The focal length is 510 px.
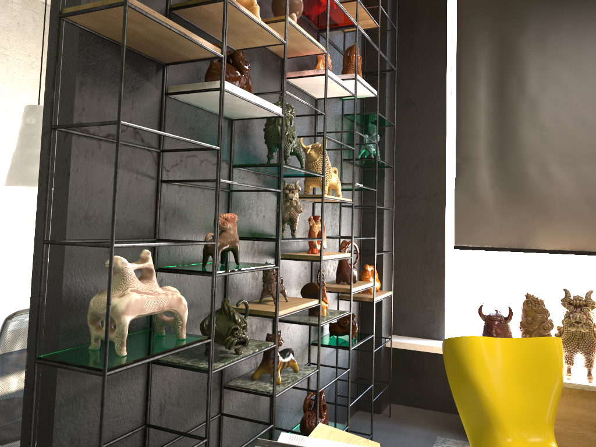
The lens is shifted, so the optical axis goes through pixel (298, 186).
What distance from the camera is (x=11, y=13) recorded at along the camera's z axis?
1.48 meters

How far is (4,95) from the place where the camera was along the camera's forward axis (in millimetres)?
1457

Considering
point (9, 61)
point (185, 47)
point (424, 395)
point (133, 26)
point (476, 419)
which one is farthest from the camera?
point (424, 395)

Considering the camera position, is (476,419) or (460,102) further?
(460,102)

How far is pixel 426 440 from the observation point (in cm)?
357

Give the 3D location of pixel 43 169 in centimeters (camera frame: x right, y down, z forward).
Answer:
(-78, -5, 157)

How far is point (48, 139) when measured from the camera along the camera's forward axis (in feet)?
5.21

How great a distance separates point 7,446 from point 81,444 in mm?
226

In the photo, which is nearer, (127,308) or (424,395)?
(127,308)

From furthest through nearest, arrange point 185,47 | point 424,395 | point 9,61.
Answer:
point 424,395 > point 185,47 > point 9,61

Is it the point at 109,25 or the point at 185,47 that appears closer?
the point at 109,25

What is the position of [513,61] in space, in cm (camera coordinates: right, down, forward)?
(171, -99, 409)

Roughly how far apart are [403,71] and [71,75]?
336cm

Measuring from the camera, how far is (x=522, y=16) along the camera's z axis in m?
4.09

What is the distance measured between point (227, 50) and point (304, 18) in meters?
0.94

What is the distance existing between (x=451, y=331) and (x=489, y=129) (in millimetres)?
1736

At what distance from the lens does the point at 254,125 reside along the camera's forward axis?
8.59 ft

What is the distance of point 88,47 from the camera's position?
1.65 metres

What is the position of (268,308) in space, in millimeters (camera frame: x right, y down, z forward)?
(-138, 561, 2367)

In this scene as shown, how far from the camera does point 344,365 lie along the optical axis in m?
3.81

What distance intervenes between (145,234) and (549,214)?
3.16 meters

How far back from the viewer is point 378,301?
12.0 feet

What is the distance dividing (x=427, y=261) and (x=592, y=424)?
61.9 inches
